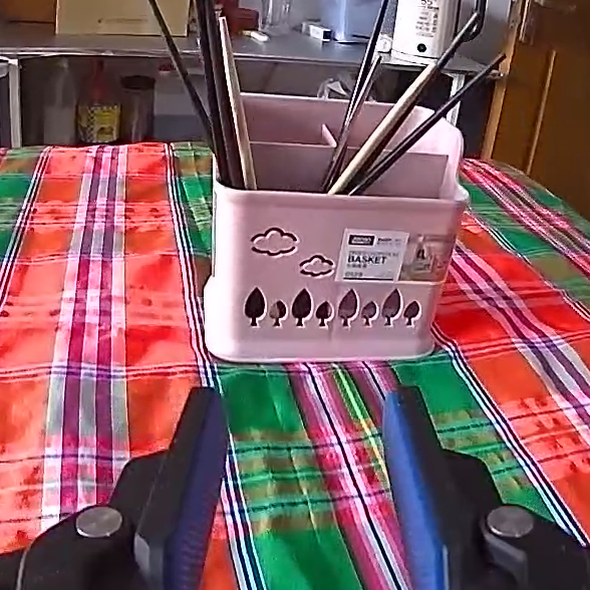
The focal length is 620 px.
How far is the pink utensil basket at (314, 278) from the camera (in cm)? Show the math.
Actual span ~ 14.0 cm
Opposite edges: (214, 223), (454, 245)
Span in pixels = sqrt((454 - 214)**2 + (245 - 223)**2) = 241 px
Depth = focal length * actual span / span in pixels = 620 * 14.0 / 241 = 36.0 cm
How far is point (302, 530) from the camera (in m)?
0.26
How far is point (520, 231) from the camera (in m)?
0.60
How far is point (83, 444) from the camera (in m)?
0.28
